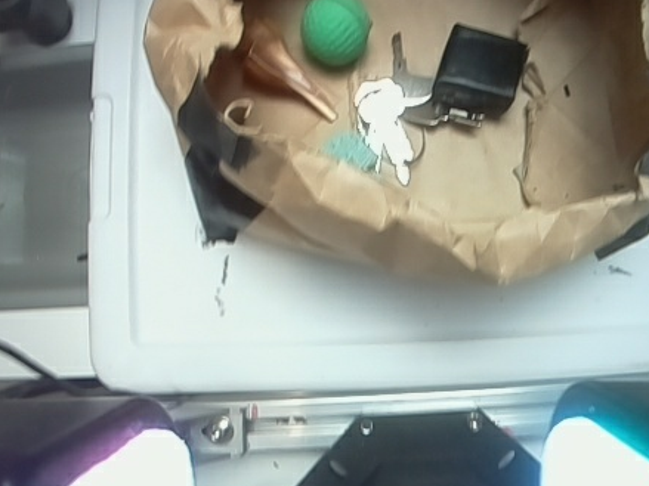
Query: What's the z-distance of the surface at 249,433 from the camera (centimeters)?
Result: 31.9 centimeters.
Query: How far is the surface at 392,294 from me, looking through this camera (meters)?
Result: 0.311 meters.
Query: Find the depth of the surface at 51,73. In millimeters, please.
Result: 389 millimeters.
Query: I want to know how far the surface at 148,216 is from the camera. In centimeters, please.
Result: 33.2 centimeters.
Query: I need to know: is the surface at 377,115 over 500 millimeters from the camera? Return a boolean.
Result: False
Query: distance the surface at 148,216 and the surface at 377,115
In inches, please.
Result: 6.5 inches.
